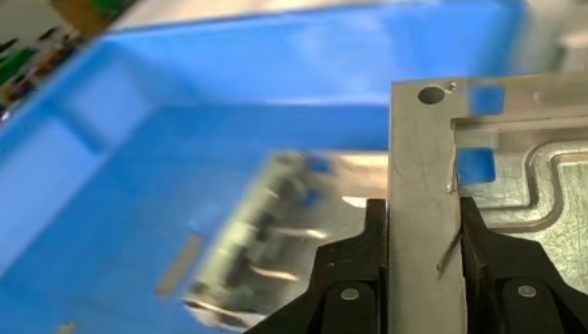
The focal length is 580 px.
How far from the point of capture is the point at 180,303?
0.344 meters

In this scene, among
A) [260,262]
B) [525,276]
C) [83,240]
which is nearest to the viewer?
[525,276]

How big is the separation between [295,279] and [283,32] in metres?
0.178

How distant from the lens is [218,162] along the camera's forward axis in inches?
17.12

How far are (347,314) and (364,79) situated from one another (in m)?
0.297

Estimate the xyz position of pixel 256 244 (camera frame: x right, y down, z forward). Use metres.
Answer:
(-0.019, 0.042, 0.319)

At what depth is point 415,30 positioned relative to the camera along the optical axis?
13.48 inches

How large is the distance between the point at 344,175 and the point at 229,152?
0.125m

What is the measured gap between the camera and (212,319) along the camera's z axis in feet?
1.006

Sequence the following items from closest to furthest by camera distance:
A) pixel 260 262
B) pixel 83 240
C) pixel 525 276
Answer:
pixel 525 276, pixel 260 262, pixel 83 240

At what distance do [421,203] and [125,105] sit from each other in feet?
1.363

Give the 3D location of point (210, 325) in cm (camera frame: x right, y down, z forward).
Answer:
(-4.3, 8.5, 31.6)

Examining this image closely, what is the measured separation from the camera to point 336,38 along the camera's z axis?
38.1cm

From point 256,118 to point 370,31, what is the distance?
0.130m

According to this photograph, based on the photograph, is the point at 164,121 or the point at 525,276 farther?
the point at 164,121

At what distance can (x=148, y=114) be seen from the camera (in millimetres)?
538

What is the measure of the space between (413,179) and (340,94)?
10.09 inches

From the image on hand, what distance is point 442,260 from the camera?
0.480 ft

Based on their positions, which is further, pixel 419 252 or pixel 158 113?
pixel 158 113

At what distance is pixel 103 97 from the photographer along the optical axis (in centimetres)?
51.7

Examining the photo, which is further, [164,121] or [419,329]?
[164,121]

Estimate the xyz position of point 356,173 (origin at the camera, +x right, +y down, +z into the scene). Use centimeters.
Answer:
(3.8, 0.4, 33.9)

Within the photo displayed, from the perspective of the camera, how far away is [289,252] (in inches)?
12.58
